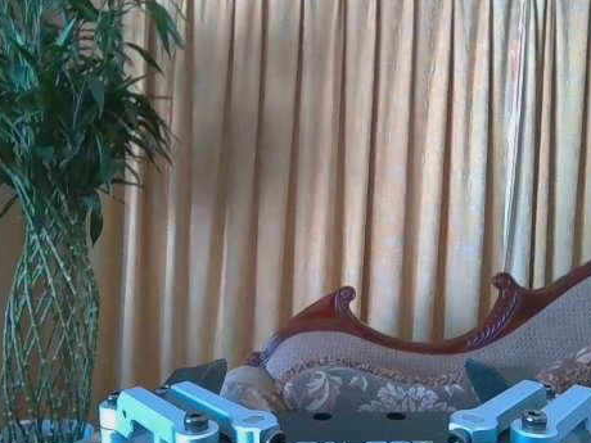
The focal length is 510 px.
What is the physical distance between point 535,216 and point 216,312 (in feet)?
5.122

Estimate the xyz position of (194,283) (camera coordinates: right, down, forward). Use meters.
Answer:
(-0.481, 0.298, 2.446)

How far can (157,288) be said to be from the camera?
245.5cm

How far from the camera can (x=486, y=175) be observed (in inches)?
89.81

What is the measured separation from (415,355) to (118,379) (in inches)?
57.27

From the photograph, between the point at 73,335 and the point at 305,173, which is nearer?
the point at 73,335

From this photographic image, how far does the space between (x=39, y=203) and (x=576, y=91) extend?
2287mm

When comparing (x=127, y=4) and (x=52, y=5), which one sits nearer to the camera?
(x=52, y=5)

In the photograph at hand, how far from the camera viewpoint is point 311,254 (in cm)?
238.2

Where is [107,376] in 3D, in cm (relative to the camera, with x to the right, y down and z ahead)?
(-91.0, 75.4, 245.2)

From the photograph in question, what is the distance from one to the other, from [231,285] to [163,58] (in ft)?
3.720

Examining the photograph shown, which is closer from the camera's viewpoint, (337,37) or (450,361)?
(450,361)

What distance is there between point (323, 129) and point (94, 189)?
41.91 inches

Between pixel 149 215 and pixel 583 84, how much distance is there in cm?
212.2

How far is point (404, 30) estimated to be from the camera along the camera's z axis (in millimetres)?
2371

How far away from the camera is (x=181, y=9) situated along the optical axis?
249.7cm

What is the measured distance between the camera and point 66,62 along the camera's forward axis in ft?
5.571

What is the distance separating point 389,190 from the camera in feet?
7.665

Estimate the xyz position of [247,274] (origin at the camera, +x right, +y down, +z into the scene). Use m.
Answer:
(-0.228, 0.254, 2.433)

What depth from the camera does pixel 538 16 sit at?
91.06 inches

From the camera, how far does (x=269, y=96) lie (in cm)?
243.8
